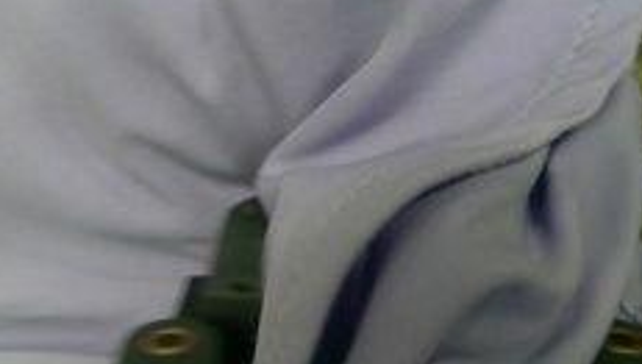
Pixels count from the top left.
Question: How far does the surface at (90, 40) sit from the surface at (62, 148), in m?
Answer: Approximately 0.020 metres.

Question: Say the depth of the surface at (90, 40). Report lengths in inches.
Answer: Approximately 4.1 inches.

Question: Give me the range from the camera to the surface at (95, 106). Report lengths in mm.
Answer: Approximately 104 millimetres.

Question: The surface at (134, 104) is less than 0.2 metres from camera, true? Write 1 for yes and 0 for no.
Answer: 1

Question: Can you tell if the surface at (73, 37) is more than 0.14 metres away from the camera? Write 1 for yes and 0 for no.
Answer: 0

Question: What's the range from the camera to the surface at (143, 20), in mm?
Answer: Approximately 101 millimetres.

